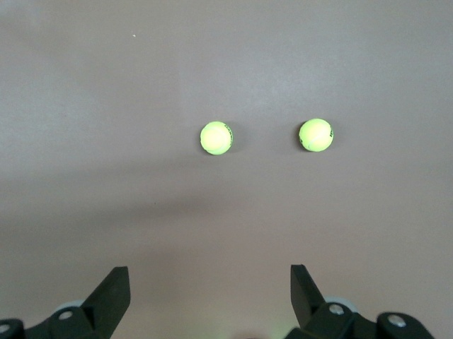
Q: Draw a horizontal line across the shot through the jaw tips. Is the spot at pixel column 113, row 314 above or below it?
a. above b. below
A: b
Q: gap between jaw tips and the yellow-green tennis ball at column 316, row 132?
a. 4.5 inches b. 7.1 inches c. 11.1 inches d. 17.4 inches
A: d
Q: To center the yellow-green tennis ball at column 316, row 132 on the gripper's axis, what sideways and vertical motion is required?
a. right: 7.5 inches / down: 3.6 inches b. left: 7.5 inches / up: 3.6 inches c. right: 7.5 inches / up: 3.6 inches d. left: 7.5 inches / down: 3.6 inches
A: c
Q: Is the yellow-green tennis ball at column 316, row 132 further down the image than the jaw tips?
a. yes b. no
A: b
